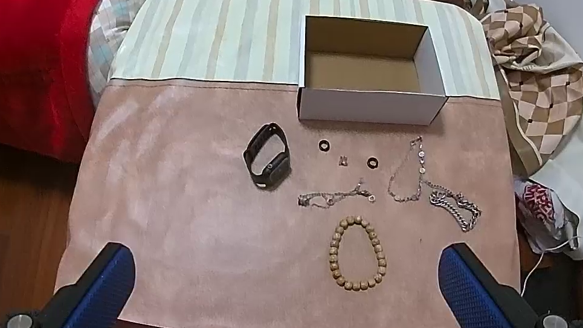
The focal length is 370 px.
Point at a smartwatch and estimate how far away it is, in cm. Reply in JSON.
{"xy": [276, 170], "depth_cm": 42.0}
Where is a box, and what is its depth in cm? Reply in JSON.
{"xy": [363, 69], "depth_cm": 51.0}
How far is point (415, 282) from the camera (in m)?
0.375
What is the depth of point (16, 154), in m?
0.904
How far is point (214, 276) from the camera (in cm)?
37.7
